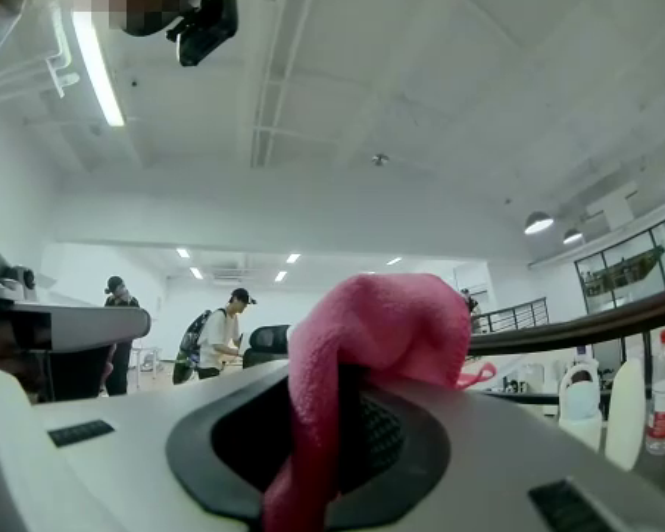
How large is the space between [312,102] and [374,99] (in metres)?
0.730

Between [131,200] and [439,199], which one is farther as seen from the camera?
[439,199]

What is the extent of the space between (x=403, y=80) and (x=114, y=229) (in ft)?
12.672

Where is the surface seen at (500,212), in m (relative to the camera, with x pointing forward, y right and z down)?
(4.741, 4.195, -1.262)

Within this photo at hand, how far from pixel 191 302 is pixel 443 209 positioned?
694.0cm

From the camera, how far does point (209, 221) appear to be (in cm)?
248.5

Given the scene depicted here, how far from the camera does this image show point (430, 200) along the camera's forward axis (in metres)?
3.873

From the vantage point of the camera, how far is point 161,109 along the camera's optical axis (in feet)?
5.746

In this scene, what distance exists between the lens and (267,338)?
1.373 meters

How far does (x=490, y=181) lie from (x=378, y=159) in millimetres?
3064

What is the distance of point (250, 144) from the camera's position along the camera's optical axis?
240.8 cm

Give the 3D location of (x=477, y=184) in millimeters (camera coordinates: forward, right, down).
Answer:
(3887, 2927, -1585)

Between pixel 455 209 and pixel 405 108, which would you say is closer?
pixel 405 108

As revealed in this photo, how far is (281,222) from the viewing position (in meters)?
2.852

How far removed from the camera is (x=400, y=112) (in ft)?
8.106

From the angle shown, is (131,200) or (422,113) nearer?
(131,200)

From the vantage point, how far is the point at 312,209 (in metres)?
3.040

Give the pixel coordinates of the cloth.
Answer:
[319,357]
